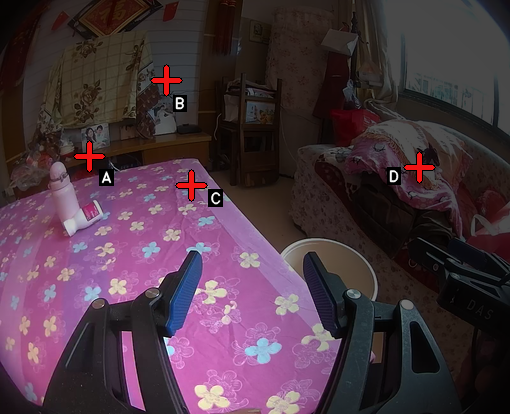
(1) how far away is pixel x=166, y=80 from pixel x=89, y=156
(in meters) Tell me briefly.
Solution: roughly 0.878 m
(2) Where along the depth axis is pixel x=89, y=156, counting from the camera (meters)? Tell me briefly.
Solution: Somewhere near 1.006 m.
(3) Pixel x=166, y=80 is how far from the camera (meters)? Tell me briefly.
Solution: Maybe 1.284 m.
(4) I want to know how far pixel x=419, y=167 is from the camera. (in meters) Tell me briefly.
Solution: Somewhere near 0.589 m.
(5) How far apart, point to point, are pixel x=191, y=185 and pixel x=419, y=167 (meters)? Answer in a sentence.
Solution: My estimate is 0.891 m.
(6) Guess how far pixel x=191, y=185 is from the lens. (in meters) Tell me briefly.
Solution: About 0.570 m.
